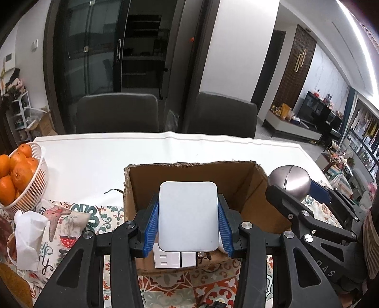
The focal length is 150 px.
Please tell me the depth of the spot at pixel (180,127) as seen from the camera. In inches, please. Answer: About 65.6 inches.
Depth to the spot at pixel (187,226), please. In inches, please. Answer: About 3.6 inches.
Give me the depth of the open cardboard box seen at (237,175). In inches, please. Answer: About 10.5 inches.
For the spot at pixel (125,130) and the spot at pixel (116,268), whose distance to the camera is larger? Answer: The spot at pixel (125,130).
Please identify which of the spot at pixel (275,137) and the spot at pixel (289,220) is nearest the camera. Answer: The spot at pixel (289,220).
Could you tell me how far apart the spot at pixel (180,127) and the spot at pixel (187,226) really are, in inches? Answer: About 63.6 inches.
